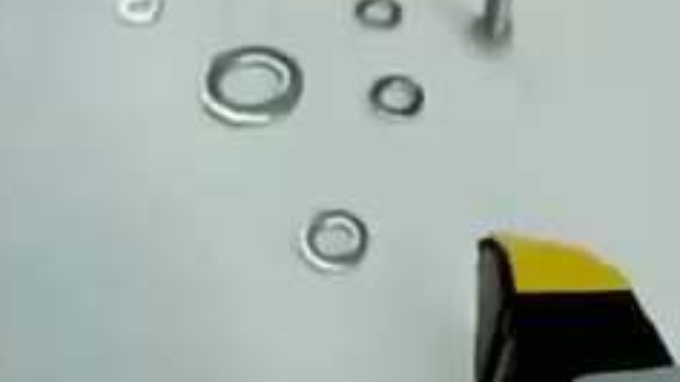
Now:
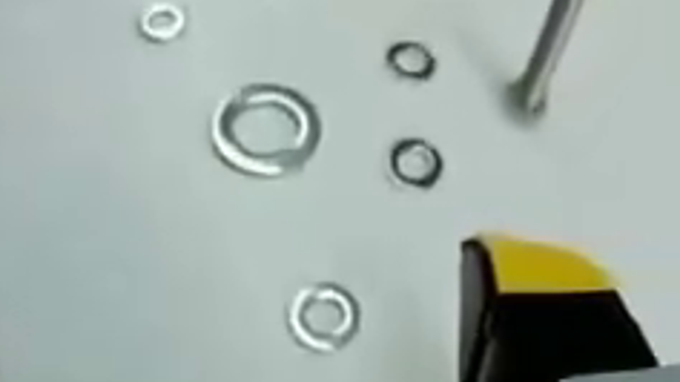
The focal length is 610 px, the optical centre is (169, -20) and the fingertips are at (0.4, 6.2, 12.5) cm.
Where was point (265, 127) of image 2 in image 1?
[249, 83]
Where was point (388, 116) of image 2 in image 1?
[364, 60]
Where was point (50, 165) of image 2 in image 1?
[47, 144]
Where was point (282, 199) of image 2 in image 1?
[274, 143]
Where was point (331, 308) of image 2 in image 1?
[339, 232]
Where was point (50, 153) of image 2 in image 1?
[46, 134]
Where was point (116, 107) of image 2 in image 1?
[105, 85]
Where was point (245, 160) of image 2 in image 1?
[235, 113]
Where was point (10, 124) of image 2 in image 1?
[4, 115]
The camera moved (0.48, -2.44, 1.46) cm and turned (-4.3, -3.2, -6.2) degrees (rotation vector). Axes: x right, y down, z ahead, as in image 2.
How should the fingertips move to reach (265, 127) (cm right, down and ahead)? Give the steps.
Match in image 1: (249, 83)
Lens distortion: small
Without the rotation = (249, 83) rotated by (4.3, 3.2, 6.2) degrees = (274, 47)
Parallax in y = 47 − 127 = -80 px
Pixels from centre = 47 − (-20) = 67 px
Depth = (focal length × move down − pixels from centre × move ahead) ÷ parallax = (610 × (-2.44) − 67 × 1.46) ÷ (-80) = (-1488.4 − 97.82) ÷ (-80) = -1586.22 ÷ (-80) = 19.8 cm
Right of the camera ≈ 3.2 cm
Down from the camera ≈ 5.0 cm
From the fingertips = (right, down, depth) − fingertips = (3.2, 5.0, 19.8) − (0.4, 6.2, 12.5) = (2.8, -1.2, 7.3) cm
Would closing now pinch that exact spot? no
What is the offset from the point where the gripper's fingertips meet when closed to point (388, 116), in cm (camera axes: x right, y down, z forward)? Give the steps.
Match in image 1: (364, 60)
Lens distortion: significant, but it mostly cancels in the depth
Without the rotation = (364, 60) rotated by (4.3, 3.2, 6.2) degrees = (393, 38)
Parallax in y = 38 − 116 = -78 px
Pixels from centre = 38 − (-20) = 58 px
Depth = (focal length × move down − pixels from centre × move ahead) ÷ parallax = (610 × (-2.44) − 58 × 1.46) ÷ (-78) = (-1488.4 − 84.68) ÷ (-78) = -1573.08 ÷ (-78) = 20.2 cm
Right of the camera ≈ 7.7 cm
Down from the camera ≈ 4.8 cm
From the fingertips = (right, down, depth) − fingertips = (7.7, 4.8, 20.2) − (0.4, 6.2, 12.5) = (7.3, -1.4, 7.7) cm
Would closing now pinch that exact spot? no
